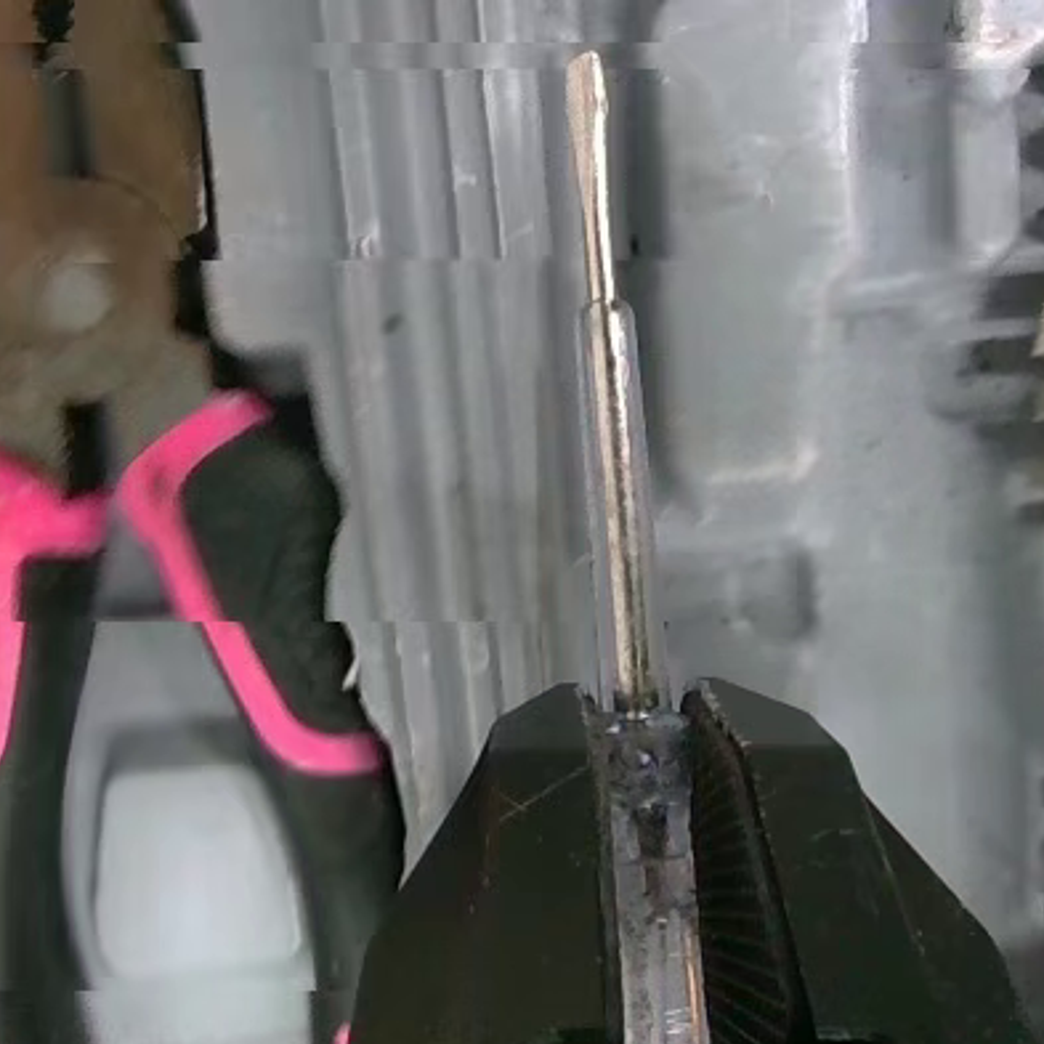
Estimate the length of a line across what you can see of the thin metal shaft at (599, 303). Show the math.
Real size ≈ 6.3 cm
Edge pixels: (577, 57), (637, 713)
Apparent size = √((637 - 577)² + (713 - 57)²) = 659 px
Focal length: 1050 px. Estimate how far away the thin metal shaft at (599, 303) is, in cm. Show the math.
Depth = focal length · real size / apparent size = 1050 · 6.3 / 659 = 10.0 cm
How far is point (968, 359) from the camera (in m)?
0.116
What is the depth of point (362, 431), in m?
0.107
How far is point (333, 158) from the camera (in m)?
0.102
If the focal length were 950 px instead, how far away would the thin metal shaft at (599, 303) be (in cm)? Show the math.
Depth = focal length · real size / apparent size = 950 · 6.3 / 659 = 9.1 cm
